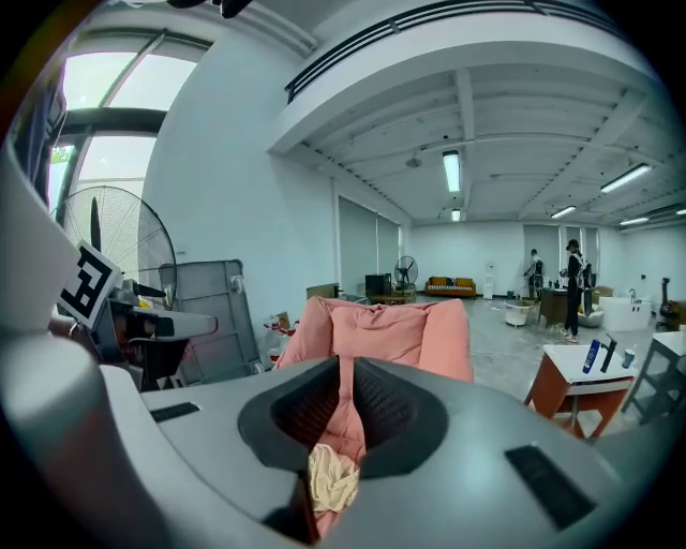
whats closer to the camera the point at (256, 343) or the point at (357, 168)
point at (256, 343)
Which of the point at (450, 313) or the point at (379, 226) is the shorter distance from the camera?
point at (450, 313)
Say how far the point at (256, 343) is from the point at (357, 168). I need it in metres. Digits only.
2.86
what is distance between the point at (450, 313) and the point at (278, 350)
I need it in metres. Digits only.
1.31
